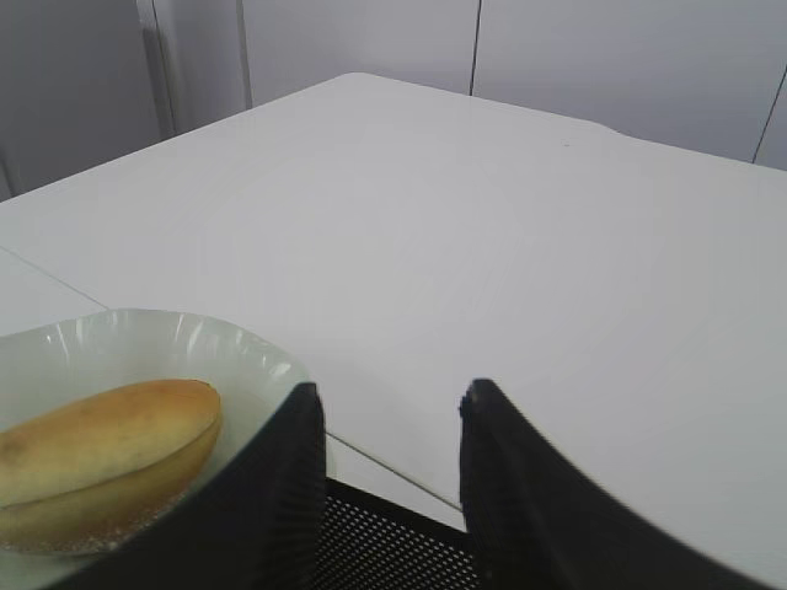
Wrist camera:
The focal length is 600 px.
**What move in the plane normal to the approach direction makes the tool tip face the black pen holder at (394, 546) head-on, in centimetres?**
Right: 0.2 centimeters, then down: 9.1 centimeters.

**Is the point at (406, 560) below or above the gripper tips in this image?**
Below.

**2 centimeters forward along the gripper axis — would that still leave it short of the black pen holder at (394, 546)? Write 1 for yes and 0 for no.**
1

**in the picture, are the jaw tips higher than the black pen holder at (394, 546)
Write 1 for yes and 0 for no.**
1.

